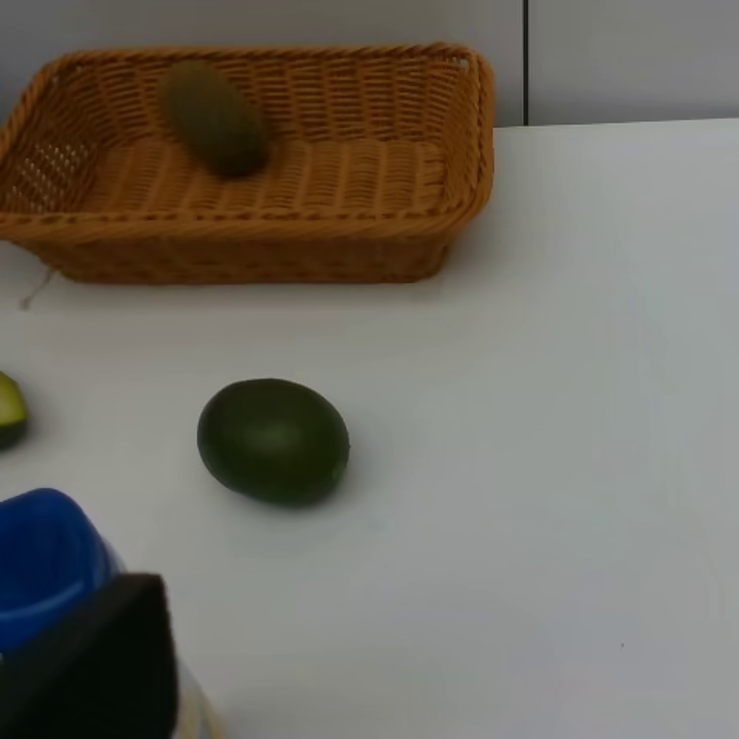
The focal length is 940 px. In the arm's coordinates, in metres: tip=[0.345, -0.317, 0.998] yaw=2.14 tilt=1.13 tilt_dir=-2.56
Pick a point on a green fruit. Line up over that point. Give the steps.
Green fruit: at (271, 438)
Where the gripper would land: below the picture
Offset right in the picture ≈ -0.103 m
Offset up in the picture ≈ 0.207 m
Picture right, in the arm's axes = (cos(yaw), sin(yaw)) = (cos(2.14), sin(2.14)) = (-0.539, 0.842)
Picture up, in the arm's axes = (-sin(yaw), cos(yaw)) = (-0.842, -0.539)
Move = offset right · picture right + offset up · picture up = -0.103 · (-0.539, 0.842) + 0.207 · (-0.842, -0.539) = (-0.119, -0.198) m
Goal = tip + move = (0.345, -0.317) + (-0.119, -0.198) = (0.226, -0.515) m
Length of the move = √((-0.119)² + (-0.198)²) = 0.231 m
Lined up before moving (within 0.02 m)? 0.231 ≥ 0.02, so no
